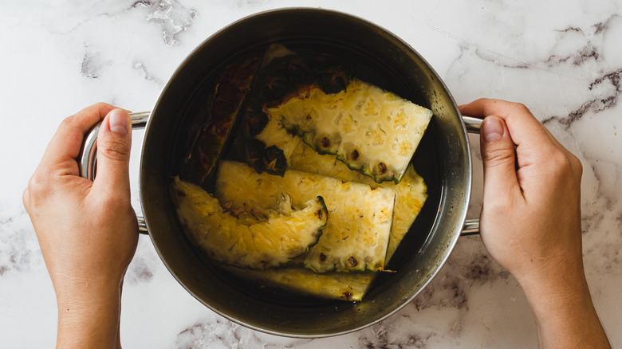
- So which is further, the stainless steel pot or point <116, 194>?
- the stainless steel pot
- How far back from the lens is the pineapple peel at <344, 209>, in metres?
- 0.465 m
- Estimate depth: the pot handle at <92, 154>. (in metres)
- 0.433 m
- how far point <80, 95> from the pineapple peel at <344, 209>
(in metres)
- 0.246 m
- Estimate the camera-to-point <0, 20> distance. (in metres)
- 0.515 m
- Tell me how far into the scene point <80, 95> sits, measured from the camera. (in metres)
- 0.513 m
